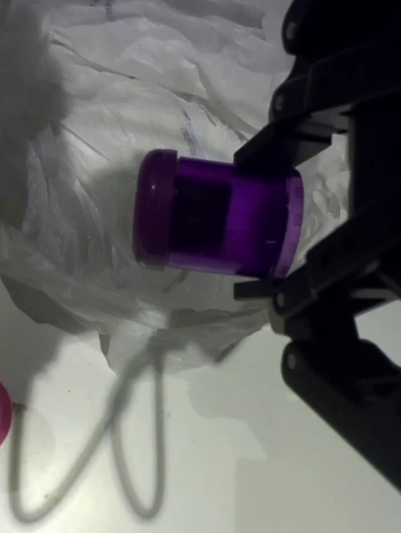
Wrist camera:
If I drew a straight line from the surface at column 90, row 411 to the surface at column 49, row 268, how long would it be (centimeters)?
About 10.4 centimeters.
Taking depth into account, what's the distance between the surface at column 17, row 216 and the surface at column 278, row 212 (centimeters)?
About 21.4 centimeters.
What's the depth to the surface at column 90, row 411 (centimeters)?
About 27.9 centimeters.
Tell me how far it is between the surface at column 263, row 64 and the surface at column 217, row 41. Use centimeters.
About 4.8 centimeters.
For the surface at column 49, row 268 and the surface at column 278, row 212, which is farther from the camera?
The surface at column 49, row 268.
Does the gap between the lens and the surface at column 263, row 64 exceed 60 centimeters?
No.
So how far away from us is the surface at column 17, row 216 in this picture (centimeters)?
About 29.2 centimeters.
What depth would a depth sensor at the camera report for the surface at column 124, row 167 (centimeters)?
About 34.3 centimeters.
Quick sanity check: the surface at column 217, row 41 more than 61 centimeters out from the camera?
No.
